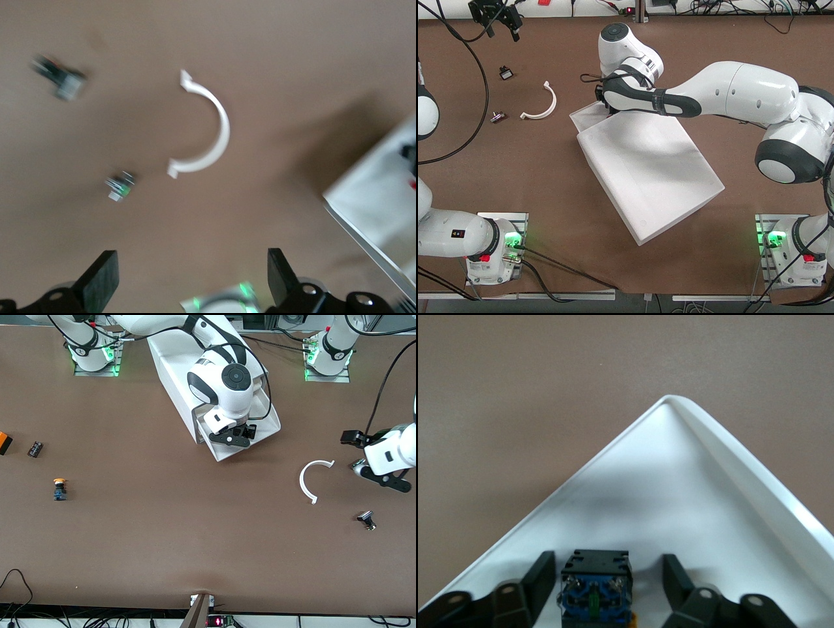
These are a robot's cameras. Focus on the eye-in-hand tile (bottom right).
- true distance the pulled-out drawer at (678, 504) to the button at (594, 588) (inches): 2.9
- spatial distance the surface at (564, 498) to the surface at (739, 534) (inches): 4.7
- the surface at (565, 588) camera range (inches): 5.4
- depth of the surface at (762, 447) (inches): 7.5
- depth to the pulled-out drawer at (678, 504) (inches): 6.6
